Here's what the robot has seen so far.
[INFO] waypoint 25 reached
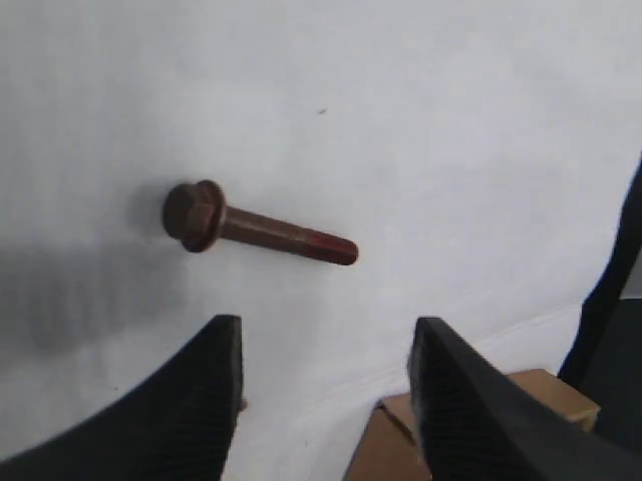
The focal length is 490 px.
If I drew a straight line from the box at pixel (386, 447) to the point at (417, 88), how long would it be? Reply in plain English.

Looks like 0.166 meters.

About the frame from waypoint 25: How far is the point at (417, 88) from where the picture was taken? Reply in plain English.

0.178 meters, roughly.

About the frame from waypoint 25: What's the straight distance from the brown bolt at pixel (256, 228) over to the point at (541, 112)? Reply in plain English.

Somewhere around 0.149 meters.

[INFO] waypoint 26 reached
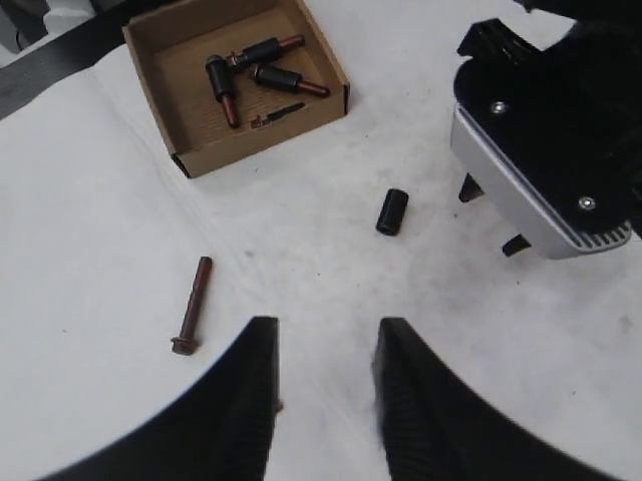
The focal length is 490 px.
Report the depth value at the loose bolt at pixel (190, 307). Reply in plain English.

I'd estimate 0.370 meters.

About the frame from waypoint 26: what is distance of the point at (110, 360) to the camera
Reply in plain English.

The depth is 0.368 meters.

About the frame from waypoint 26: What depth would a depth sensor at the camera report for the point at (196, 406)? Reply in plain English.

The depth is 0.076 meters.

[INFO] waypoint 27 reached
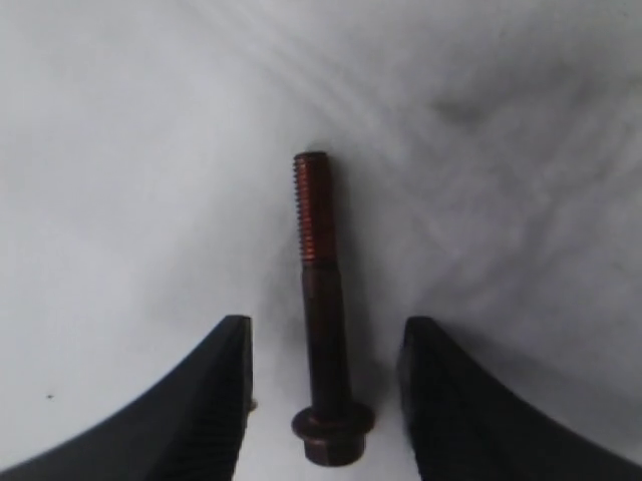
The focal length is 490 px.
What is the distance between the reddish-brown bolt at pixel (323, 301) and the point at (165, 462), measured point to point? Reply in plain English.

Best guess: 0.066 meters.

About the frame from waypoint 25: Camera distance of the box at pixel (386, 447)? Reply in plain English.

I'd say 0.236 meters.

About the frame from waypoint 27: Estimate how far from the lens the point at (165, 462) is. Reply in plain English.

About 0.061 meters.

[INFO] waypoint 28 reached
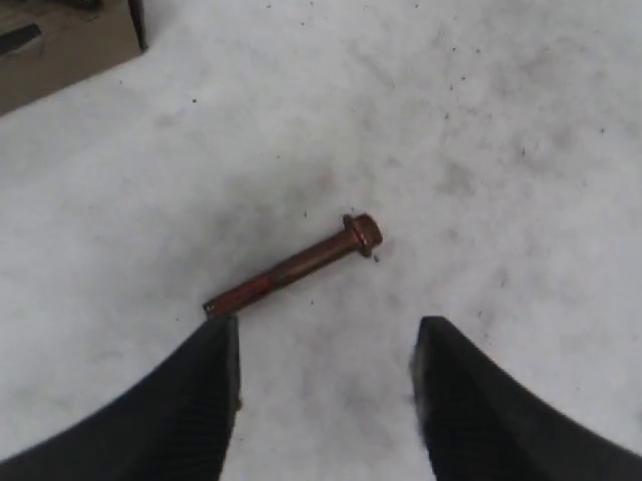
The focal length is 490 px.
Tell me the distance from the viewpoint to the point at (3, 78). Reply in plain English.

Roughly 0.173 meters from the viewpoint.

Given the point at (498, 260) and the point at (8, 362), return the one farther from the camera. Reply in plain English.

The point at (498, 260), it's more distant.

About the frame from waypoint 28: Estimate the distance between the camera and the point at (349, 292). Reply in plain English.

0.202 meters or so.

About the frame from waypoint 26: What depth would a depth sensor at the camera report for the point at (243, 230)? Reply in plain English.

0.401 meters from the camera.

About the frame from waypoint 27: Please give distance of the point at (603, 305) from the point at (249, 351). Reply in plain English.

Just about 0.082 meters.

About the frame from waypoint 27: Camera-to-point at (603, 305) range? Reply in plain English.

It's roughly 0.112 meters from the lens.

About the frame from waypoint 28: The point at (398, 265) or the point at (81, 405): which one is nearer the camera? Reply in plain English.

I'd say the point at (81, 405).

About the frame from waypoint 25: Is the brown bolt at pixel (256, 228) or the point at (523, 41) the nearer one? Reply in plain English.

The brown bolt at pixel (256, 228) sits closer.

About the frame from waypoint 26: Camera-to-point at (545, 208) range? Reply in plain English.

Somewhere near 0.170 meters.

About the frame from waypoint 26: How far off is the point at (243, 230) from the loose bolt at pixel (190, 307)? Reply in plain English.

Somewhere around 0.073 meters.

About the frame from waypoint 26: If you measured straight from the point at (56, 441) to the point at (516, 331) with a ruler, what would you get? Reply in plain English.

About 0.330 meters apart.

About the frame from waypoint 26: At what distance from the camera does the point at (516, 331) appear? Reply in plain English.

Roughly 0.350 meters.

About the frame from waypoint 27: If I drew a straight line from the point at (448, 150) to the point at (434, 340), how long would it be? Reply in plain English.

Just about 0.045 meters.

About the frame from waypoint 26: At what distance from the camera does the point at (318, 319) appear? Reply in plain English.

Maybe 0.365 meters.

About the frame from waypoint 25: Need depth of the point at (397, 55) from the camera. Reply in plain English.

Depth: 0.168 meters.

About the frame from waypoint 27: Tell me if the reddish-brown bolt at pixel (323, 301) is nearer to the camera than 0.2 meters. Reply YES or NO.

YES

